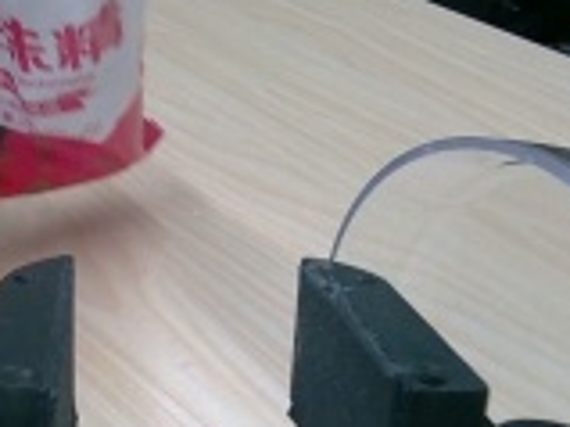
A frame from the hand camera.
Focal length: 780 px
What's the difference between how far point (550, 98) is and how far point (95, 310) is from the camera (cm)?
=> My estimate is 17.3 centimeters.
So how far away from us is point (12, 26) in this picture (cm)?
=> 25.9 centimeters from the camera.
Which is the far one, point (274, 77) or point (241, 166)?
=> The farther one is point (274, 77).
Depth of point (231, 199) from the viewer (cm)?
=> About 40.1 centimeters.
